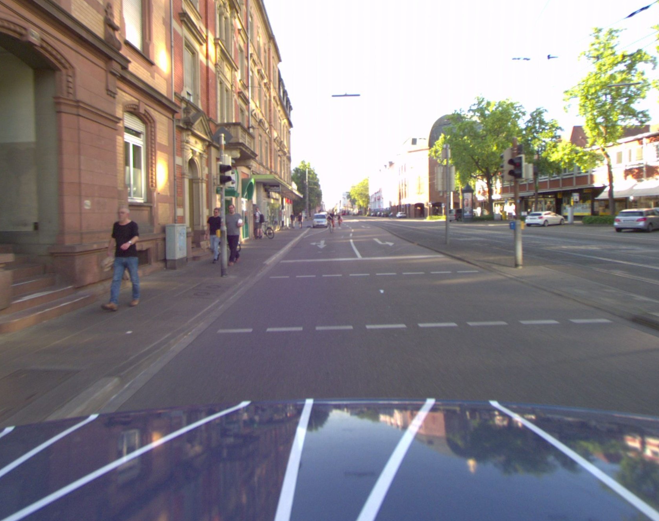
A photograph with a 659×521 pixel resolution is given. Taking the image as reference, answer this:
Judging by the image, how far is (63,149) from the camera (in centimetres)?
568

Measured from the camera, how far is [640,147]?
112 ft

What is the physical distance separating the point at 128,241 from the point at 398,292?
5.36 meters

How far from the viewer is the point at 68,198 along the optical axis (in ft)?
19.2

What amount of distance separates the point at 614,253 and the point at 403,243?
28.8 feet

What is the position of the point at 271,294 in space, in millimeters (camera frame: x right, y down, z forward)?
(-1307, 728, 7872)

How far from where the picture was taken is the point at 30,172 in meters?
5.70

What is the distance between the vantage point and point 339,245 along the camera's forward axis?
63.7 ft

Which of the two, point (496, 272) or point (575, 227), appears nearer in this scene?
point (496, 272)

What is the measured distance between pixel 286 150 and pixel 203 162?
26918mm

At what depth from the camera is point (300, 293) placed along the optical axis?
8.21m

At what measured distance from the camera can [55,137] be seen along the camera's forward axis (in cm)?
557

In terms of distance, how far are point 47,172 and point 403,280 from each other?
780cm

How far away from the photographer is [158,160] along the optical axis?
9345 millimetres

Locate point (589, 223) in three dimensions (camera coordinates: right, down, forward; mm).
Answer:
(22845, -3400, 33071)

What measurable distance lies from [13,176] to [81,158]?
1097 millimetres

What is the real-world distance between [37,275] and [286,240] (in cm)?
1577

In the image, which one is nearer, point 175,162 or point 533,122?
point 175,162

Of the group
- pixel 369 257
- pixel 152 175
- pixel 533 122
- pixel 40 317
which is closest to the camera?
pixel 40 317

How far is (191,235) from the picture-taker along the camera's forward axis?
12867 millimetres

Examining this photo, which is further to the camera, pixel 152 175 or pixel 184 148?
pixel 184 148

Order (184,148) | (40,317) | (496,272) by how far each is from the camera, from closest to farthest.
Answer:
(40,317)
(496,272)
(184,148)

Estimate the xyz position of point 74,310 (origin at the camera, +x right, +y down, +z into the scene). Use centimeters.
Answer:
(-413, 80, 565)
